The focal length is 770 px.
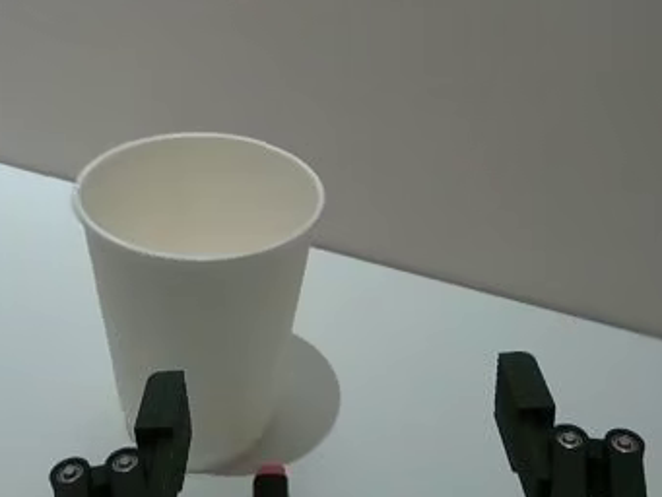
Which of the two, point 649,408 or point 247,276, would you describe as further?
point 649,408

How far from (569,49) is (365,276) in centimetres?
15.8

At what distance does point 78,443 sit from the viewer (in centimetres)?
31.1

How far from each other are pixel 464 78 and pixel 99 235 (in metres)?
0.193

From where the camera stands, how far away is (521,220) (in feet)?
1.249

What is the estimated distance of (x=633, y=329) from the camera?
391 mm

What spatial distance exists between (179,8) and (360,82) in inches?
4.08

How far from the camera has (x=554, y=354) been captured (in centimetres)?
37.2

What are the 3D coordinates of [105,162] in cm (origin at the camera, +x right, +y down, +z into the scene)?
(-8.1, -3.1, 27.3)

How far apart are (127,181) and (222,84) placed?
0.139 metres

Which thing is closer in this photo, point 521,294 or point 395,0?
point 395,0

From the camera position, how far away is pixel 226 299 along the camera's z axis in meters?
0.245

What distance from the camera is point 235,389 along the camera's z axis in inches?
10.94

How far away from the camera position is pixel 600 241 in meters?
0.371

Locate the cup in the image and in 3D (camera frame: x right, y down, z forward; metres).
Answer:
(202,282), at (-0.039, 0.010, 0.236)

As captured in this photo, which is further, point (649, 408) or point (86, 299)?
point (86, 299)

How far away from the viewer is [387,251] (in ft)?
1.379

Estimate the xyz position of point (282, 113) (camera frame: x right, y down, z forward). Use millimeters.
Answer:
(-26, -72, 400)
